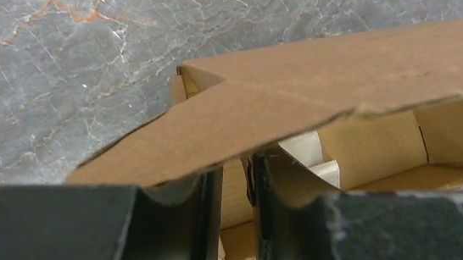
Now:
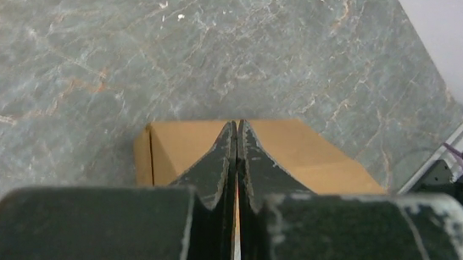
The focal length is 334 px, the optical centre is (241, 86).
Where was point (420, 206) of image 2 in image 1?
on the gripper
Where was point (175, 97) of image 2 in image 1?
[212, 50]
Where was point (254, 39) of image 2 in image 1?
out of view
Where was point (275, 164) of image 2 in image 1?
on the gripper
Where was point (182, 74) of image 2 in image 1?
[231, 15]
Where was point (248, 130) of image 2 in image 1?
moved
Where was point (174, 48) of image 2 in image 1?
out of view
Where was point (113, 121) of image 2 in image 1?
[99, 71]
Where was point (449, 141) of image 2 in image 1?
out of view
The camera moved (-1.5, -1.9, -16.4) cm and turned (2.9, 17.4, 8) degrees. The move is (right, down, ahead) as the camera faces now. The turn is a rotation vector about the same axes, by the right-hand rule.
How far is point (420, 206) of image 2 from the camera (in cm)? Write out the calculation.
Match in image 1: it moves with the camera, so can't triangulate
Depth by eye ≈ 3.3 cm
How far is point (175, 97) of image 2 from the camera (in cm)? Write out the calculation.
Match in image 1: (212, 50)
Lens distortion: small
Without the rotation = (212, 50) rotated by (-2.9, -17.4, -8) degrees = (100, 77)
Disparity in x = 100 − 175 = -75 px
Pixels from centre = 100 − 241 = -141 px
Depth = (focal length × move right − pixels from centre × move ahead) ÷ disparity = (334 × (-1.5) − (-141) × (-16.4)) ÷ (-75) = (-501 − 2312.4) ÷ (-75) = -2813.4 ÷ (-75) = 37.5 cm
